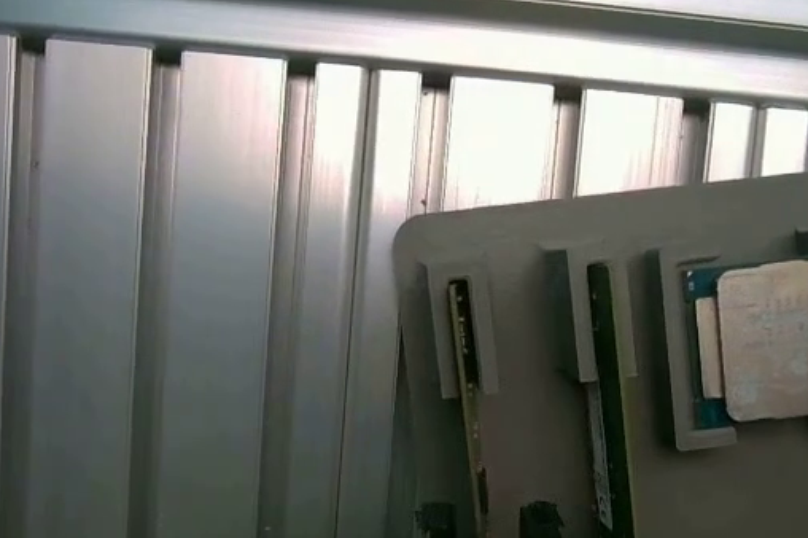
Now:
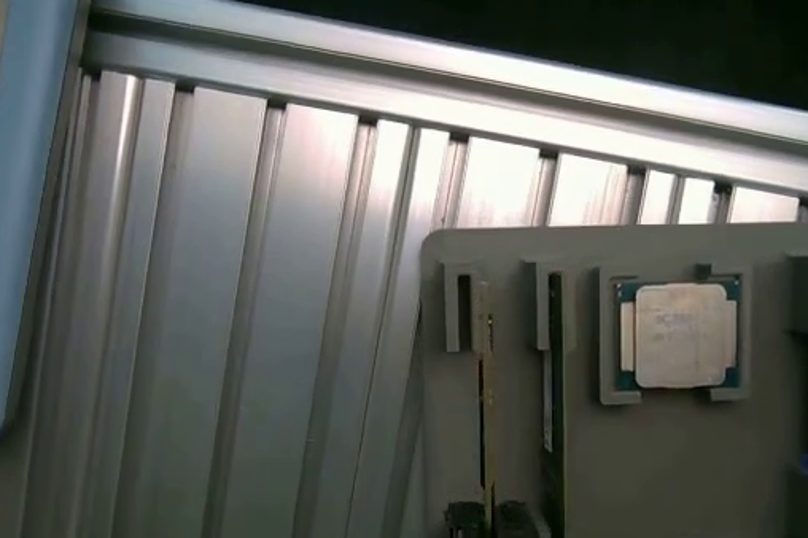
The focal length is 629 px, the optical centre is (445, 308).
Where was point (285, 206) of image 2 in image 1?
[194, 199]
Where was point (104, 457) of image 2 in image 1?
out of view
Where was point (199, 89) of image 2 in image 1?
[53, 43]
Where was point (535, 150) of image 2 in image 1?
[548, 88]
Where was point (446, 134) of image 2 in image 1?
[417, 76]
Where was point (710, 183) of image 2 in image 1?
[804, 114]
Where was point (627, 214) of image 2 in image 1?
[686, 167]
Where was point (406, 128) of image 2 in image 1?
[358, 72]
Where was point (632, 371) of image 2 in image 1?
[720, 398]
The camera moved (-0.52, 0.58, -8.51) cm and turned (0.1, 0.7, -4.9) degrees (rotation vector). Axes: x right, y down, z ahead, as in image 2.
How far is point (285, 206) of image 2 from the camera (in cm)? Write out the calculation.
Same point in image 1: (194, 199)
Lens distortion: small
Corrected for the turn = (194, 199) rotated by (-0.1, -0.7, 4.9) degrees = (195, 178)
Disparity in x = 195 − 285 = -90 px
Pixels from centre = 195 − 445 = -250 px
Depth = (focal length × move right − pixels from centre × move ahead) ÷ disparity = (629 × (-0.52) − (-250) × (-8.51)) ÷ (-90) = (-327.08 − 2127.5) ÷ (-90) = -2454.58 ÷ (-90) = 27.3 cm
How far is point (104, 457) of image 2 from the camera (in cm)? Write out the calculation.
Same point in image 1: out of view, so can't triangulate
Estimated depth ≈ 27.5 cm
